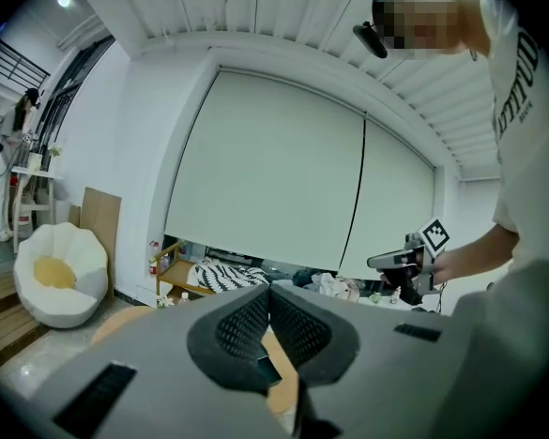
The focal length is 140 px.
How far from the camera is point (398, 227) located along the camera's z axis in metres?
1.51

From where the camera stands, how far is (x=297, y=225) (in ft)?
4.22

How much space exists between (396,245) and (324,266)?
3.673 feet

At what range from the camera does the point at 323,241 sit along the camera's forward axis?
1.34m

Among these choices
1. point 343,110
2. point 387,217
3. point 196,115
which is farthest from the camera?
point 387,217

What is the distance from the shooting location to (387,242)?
1.49m

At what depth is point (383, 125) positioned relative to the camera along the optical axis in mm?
1377

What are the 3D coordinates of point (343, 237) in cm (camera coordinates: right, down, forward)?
(70.3, 18.9, 137.3)

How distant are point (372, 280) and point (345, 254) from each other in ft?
2.96

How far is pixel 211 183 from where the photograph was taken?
1146 millimetres

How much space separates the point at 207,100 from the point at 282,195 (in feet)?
4.00

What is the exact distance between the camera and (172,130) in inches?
34.07

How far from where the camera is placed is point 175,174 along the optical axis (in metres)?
1.09

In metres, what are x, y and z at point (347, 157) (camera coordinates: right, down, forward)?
(0.771, -0.653, 1.325)

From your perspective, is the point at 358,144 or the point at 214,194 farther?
the point at 358,144

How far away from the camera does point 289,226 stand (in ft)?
4.18

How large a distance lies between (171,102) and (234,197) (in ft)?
3.41

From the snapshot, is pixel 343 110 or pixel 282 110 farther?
pixel 343 110

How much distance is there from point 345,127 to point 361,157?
1.236ft

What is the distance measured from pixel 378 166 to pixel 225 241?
1.86m

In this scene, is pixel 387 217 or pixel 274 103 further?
pixel 387 217

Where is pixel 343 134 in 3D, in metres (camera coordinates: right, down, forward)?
(0.752, -0.912, 1.304)

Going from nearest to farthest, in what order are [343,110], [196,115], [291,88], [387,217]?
[196,115]
[291,88]
[343,110]
[387,217]
